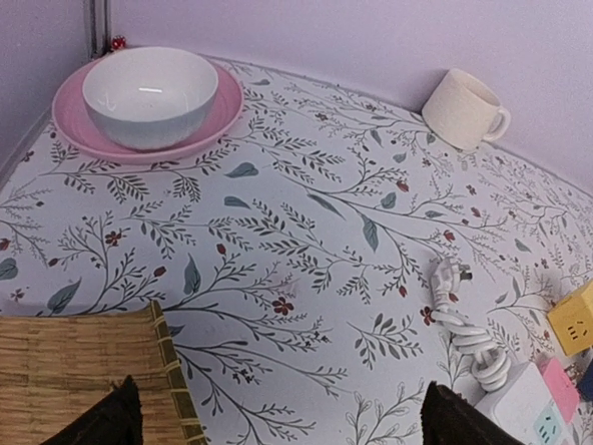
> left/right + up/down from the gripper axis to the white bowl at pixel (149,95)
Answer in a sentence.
To line the gripper up with the white bowl at pixel (149,95) in its own frame, it should move 13 cm to the left and 8 cm up.
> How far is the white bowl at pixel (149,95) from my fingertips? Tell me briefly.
30 cm away.
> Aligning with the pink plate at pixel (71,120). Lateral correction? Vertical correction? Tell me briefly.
Just 20 cm to the left and 7 cm up.
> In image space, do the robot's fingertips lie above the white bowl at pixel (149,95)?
No.
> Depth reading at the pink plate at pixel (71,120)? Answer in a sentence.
Its depth is about 28 cm.
